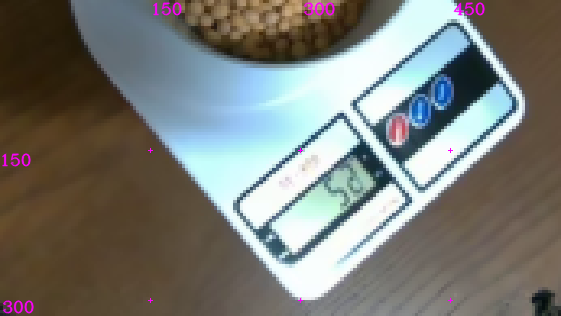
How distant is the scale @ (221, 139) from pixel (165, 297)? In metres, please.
0.083 m
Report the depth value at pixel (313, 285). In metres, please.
0.265 m
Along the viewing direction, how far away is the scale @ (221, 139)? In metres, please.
0.256 m
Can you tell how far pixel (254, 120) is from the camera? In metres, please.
0.258 m
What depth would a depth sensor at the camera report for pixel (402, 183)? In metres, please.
0.272 m
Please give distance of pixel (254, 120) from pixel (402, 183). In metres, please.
0.077 m
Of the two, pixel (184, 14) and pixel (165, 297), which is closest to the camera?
Pixel (184, 14)
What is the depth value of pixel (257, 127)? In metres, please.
0.259 m
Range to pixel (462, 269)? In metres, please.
0.287 m
